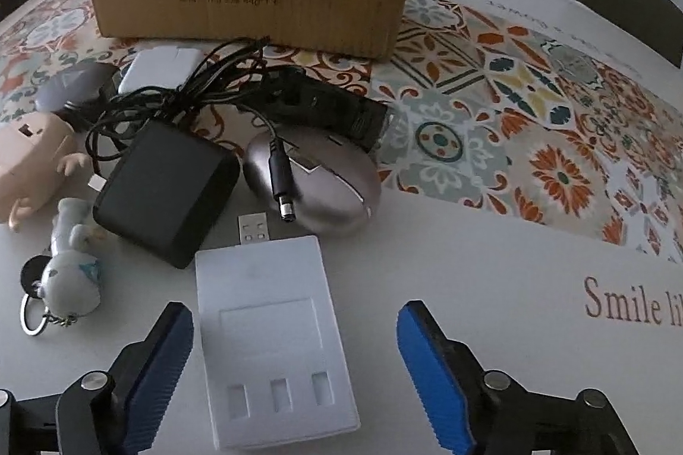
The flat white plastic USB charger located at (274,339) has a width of 4.8 cm.
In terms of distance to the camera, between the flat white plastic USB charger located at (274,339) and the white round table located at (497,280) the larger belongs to the white round table.
